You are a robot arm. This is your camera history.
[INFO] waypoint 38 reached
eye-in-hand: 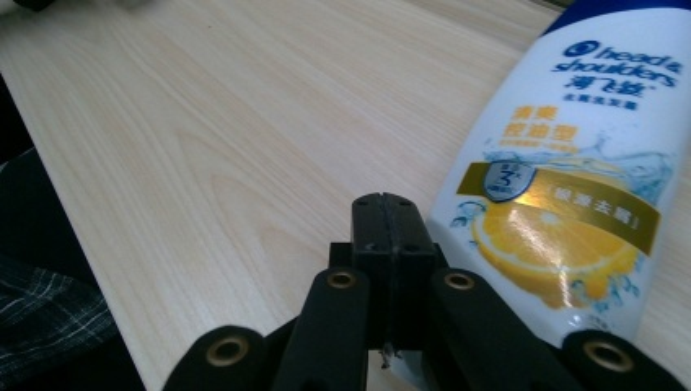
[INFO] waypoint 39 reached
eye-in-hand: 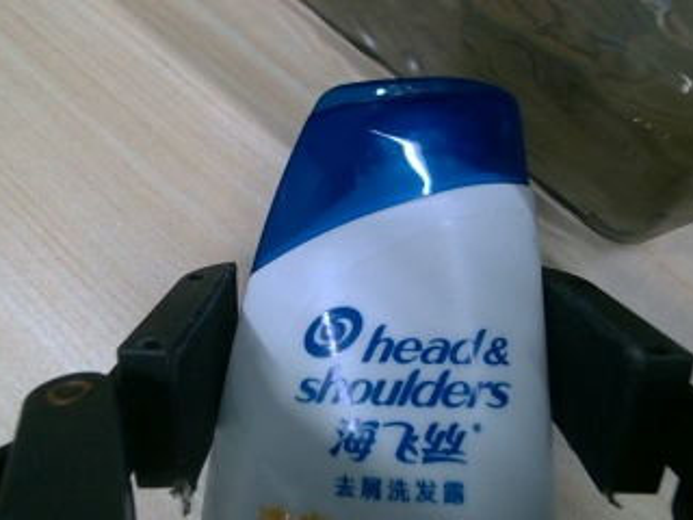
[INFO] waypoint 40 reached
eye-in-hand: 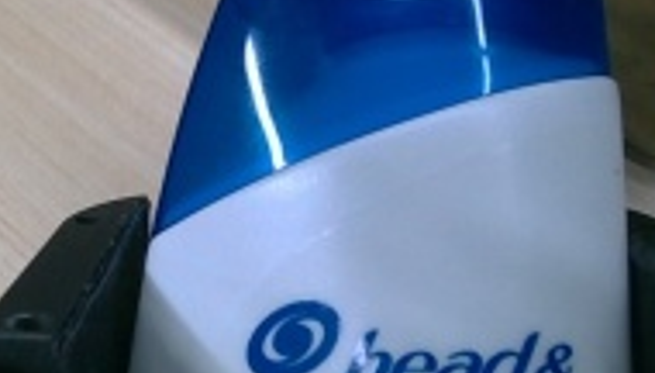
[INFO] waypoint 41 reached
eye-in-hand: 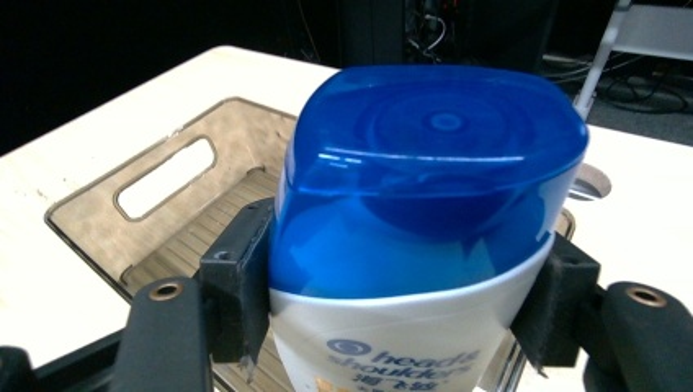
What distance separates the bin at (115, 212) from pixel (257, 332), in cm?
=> 22.3
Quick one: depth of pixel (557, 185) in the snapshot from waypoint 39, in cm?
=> 11.1
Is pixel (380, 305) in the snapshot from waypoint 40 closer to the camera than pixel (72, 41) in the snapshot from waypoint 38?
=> Yes.
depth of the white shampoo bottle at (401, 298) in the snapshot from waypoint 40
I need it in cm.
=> 7.6
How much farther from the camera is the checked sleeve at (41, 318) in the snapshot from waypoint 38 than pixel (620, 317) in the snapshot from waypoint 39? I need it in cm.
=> 16.6
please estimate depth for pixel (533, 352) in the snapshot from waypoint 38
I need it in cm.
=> 5.1
